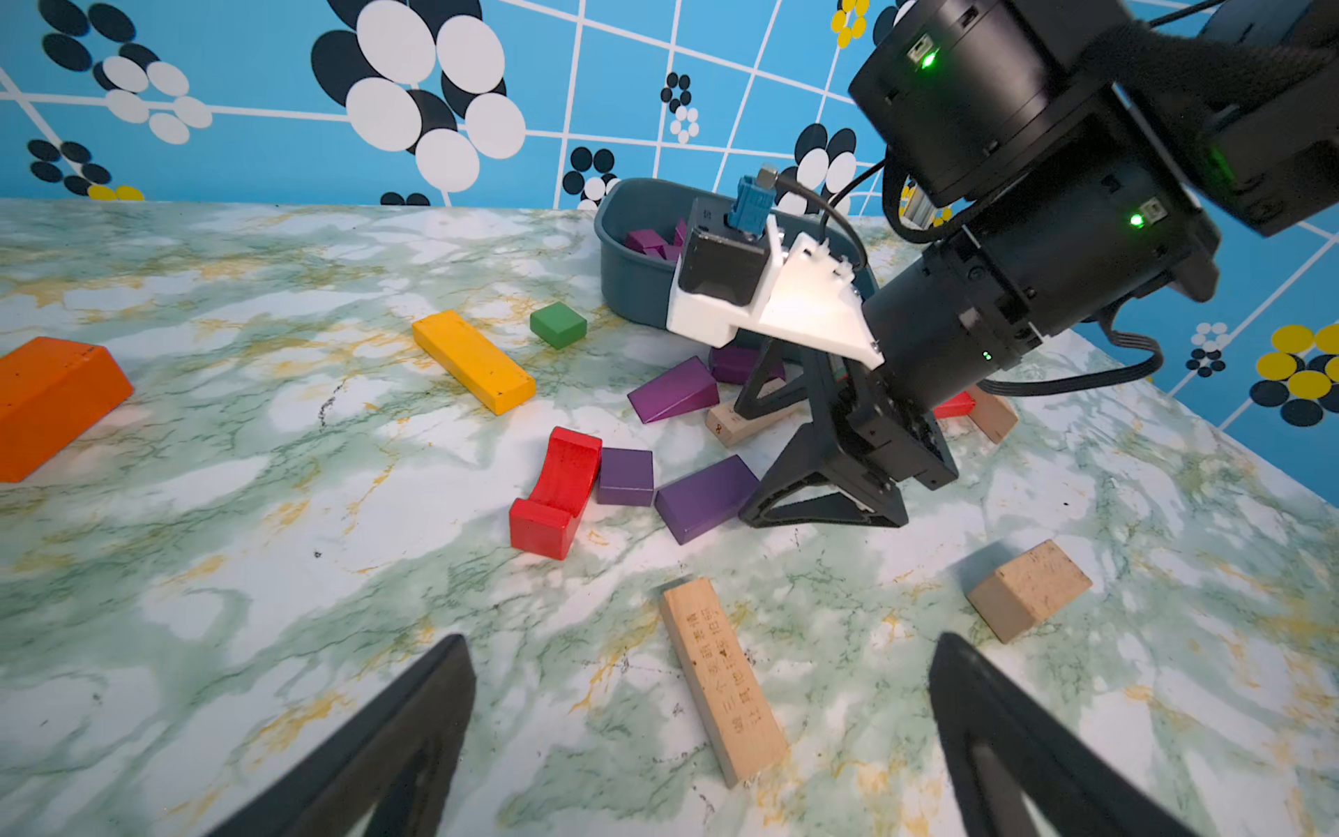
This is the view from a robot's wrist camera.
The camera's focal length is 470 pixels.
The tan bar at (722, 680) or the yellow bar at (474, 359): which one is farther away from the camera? The yellow bar
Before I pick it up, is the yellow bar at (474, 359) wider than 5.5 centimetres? No
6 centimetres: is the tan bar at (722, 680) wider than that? No
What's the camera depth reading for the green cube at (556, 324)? About 35.3 centimetres
